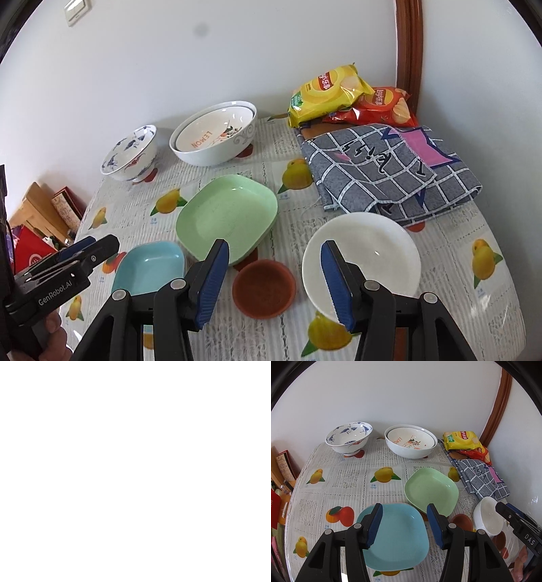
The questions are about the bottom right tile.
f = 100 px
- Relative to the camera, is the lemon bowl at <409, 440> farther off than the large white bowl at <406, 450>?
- Yep
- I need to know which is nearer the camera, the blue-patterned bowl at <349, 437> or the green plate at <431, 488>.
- The green plate
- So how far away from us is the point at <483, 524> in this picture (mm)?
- 183 millimetres
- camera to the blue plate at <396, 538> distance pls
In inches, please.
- 7.9 inches
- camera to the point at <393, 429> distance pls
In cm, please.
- 39.5 centimetres
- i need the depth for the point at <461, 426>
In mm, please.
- 467 millimetres
